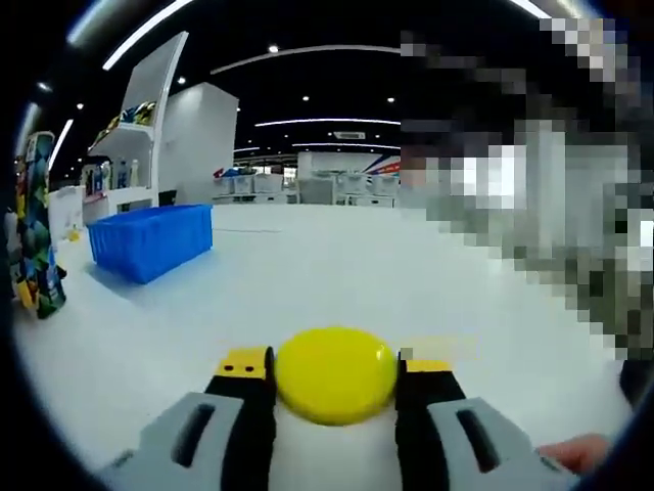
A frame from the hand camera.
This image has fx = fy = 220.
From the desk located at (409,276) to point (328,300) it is 111 millimetres.
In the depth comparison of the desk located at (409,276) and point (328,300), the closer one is point (328,300).
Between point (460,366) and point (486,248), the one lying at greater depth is point (486,248).
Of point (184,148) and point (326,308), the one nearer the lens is point (326,308).
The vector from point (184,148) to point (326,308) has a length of 3248 millimetres.
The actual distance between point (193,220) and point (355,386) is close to 308 millimetres.
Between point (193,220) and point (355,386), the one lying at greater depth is point (193,220).
